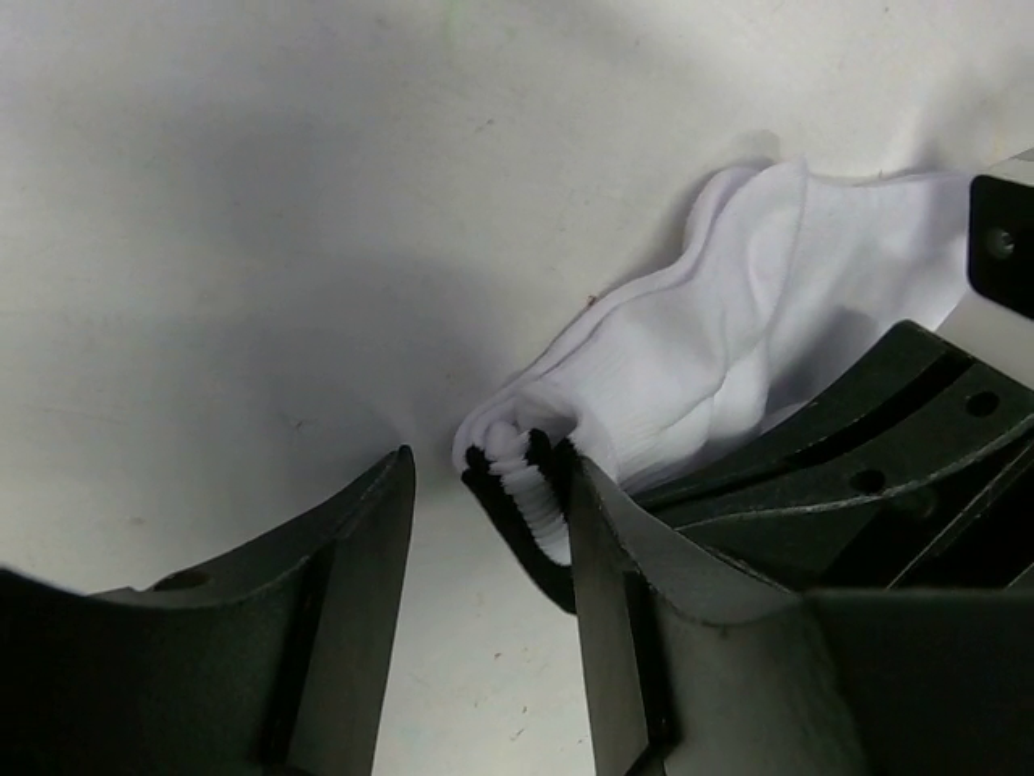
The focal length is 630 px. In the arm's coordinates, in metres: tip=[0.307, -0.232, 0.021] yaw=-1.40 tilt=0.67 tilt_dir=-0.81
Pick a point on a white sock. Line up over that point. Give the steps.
White sock: at (798, 267)
Going straight down, the gripper lands at: (462, 440)
Offset right in the picture ≈ 0.123 m
Offset up in the picture ≈ 0.023 m
Picture right, in the arm's axes = (cos(yaw), sin(yaw)) = (cos(-1.40), sin(-1.40)) = (0.170, -0.985)
Picture up, in the arm's axes = (-sin(yaw), cos(yaw)) = (0.985, 0.170)
Move = offset right × picture right + offset up × picture up = 0.123 × (0.170, -0.985) + 0.023 × (0.985, 0.170) = (0.044, -0.117) m
Target = tip + move = (0.307, -0.232) + (0.044, -0.117) = (0.351, -0.349) m
Length of the move = √(0.044² + (-0.117)²) = 0.125 m
Lined up already (within 0.02 m)? 0.125 ≥ 0.02, so no
